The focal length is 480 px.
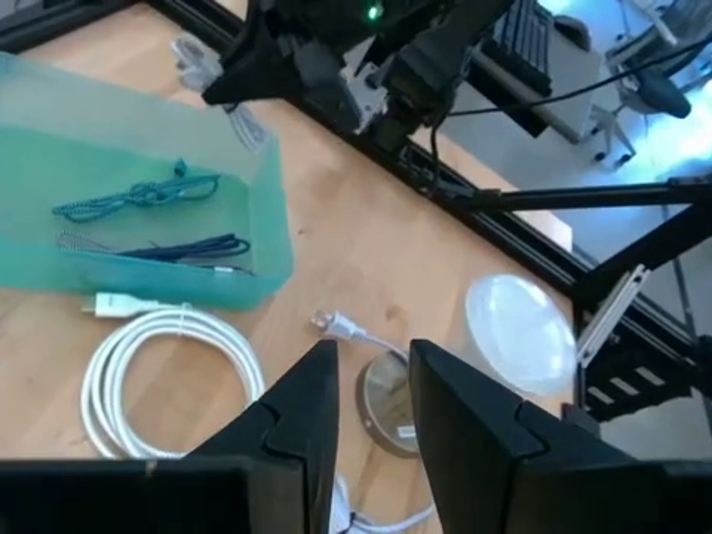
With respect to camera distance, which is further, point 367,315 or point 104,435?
point 367,315

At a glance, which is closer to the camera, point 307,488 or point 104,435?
point 307,488

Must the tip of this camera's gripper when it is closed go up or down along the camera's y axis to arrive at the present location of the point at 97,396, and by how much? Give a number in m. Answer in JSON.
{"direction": "down", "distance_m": 0.070}

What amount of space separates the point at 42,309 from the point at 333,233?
0.295 m

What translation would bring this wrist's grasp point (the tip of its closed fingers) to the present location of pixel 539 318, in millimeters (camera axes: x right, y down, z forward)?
(125, 16, 236)

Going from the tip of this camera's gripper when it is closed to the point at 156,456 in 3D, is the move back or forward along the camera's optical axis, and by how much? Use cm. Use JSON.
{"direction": "forward", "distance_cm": 20.9}

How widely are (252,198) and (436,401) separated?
0.443 meters

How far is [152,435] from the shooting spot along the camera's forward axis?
0.331 metres

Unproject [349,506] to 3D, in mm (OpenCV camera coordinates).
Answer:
(-5, 178, 355)

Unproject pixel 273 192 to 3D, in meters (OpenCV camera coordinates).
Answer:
(-0.079, -0.072, 0.456)

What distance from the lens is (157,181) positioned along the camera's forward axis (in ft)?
1.492

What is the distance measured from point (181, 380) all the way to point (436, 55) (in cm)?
42.9

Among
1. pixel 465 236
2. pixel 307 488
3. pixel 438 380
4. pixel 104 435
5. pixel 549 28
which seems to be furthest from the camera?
pixel 549 28

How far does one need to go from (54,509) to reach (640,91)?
3621mm

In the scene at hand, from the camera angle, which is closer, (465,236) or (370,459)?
(370,459)

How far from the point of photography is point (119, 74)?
50.3 cm

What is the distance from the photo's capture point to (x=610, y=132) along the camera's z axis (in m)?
3.503

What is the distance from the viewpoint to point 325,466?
3.07 inches

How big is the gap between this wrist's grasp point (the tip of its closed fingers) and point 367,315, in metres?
0.390

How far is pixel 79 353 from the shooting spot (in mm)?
336

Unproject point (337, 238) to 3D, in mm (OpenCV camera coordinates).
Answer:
(-22, -32, 538)

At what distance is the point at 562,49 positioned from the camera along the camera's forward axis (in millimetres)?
1110

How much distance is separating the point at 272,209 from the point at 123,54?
0.892 feet

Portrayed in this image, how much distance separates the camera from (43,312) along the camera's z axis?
0.338m

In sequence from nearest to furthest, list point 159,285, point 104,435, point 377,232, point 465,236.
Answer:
point 104,435, point 159,285, point 377,232, point 465,236

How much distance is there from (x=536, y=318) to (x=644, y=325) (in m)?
0.503

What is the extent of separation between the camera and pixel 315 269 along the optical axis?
497 mm
